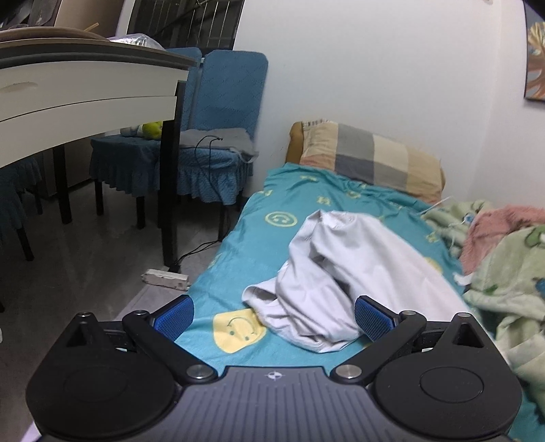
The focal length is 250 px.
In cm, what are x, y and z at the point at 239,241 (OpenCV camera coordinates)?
(-7.5, 1.1, 52.5)

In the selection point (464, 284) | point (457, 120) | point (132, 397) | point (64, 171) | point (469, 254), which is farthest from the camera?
point (457, 120)

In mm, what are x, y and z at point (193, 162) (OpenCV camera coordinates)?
(-349, -315, 1014)

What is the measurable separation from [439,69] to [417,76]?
6.45 inches

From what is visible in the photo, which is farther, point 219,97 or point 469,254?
point 219,97

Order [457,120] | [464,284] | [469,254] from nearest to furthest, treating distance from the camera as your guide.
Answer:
[464,284] → [469,254] → [457,120]

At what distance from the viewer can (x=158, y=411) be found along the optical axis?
0.134 feet

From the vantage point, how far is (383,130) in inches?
47.57

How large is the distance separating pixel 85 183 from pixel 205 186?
1142 mm

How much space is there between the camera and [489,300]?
40.8 centimetres

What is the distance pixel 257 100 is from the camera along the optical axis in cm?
125.8

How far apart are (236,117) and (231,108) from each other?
6.4 centimetres

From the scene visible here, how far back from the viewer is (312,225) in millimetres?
422

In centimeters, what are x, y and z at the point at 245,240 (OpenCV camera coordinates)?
(-6.3, 0.9, 51.9)

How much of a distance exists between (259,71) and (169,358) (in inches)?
57.51

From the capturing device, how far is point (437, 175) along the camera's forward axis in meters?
1.074

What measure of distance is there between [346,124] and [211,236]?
0.923m

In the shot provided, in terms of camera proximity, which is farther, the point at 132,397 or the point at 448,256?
the point at 448,256

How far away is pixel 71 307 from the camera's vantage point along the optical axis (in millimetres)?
672

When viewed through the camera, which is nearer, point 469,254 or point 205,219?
point 469,254

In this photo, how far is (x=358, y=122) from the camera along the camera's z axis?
1.221 metres

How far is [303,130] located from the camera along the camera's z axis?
1164 millimetres

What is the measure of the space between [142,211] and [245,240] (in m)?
0.878
